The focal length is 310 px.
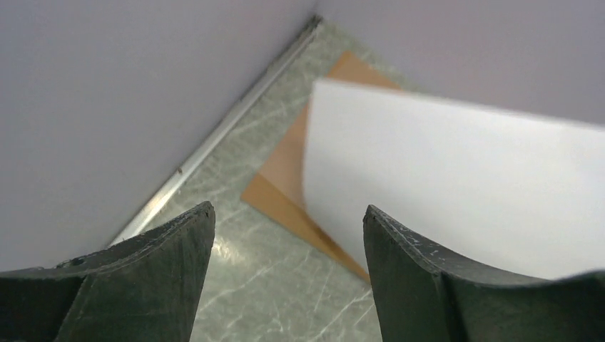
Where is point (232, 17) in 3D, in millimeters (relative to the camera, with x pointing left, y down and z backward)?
(84, -189, -372)

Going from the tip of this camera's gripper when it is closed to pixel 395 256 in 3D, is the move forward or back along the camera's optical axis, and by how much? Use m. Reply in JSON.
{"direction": "back", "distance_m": 0.052}

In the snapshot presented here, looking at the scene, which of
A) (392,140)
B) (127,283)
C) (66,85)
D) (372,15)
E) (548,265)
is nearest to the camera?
(127,283)

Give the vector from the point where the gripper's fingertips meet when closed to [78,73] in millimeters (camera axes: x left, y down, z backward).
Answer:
(156, -90, -72)

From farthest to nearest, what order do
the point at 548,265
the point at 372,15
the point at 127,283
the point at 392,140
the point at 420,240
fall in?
the point at 372,15 > the point at 392,140 > the point at 548,265 > the point at 420,240 > the point at 127,283

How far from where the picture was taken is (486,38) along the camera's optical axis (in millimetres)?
551

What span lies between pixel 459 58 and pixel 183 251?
665 mm

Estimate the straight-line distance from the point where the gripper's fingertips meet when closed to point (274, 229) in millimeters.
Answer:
380

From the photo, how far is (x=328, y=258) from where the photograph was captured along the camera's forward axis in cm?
52.8

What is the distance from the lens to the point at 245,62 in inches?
19.83

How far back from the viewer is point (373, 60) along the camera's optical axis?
0.692 metres

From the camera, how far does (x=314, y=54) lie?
2.152 ft

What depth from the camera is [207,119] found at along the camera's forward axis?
0.508m

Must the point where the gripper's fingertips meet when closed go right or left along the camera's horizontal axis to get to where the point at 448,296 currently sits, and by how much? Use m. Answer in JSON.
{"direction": "right", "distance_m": 0.036}

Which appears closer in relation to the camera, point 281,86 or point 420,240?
point 420,240

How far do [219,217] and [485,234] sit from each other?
1.225 feet

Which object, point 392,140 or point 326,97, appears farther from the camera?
point 326,97

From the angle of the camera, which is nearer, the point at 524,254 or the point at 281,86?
the point at 524,254

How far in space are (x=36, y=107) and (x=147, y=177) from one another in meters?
0.244

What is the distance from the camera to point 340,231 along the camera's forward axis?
1.480 ft

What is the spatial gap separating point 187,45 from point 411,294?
332 millimetres

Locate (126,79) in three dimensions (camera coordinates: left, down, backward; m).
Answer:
(0.156, -0.084, -0.273)

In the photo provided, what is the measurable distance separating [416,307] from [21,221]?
336 millimetres

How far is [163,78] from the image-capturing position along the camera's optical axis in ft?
1.064

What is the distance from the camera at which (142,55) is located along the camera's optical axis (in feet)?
0.890

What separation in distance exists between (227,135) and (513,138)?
1.397 ft

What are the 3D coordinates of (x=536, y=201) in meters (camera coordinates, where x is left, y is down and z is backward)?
(-0.206, 0.026, -0.267)
